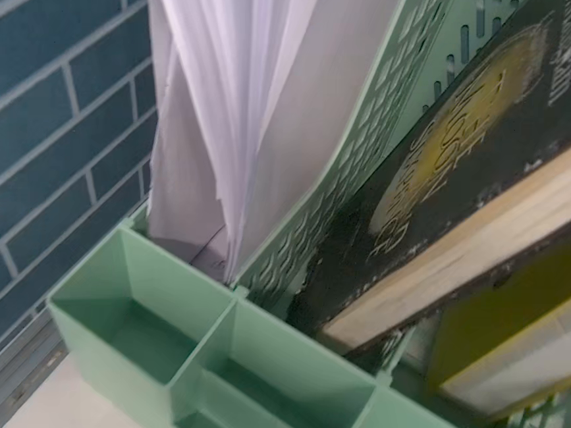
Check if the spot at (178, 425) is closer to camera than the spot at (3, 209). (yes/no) yes
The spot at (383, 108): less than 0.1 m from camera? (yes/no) no
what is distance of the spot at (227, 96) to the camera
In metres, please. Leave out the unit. 0.197
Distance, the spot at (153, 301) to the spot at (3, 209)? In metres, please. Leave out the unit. 0.122
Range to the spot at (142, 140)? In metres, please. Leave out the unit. 0.409
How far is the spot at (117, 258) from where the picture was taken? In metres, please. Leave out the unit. 0.261
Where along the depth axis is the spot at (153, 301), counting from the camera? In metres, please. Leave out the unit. 0.283
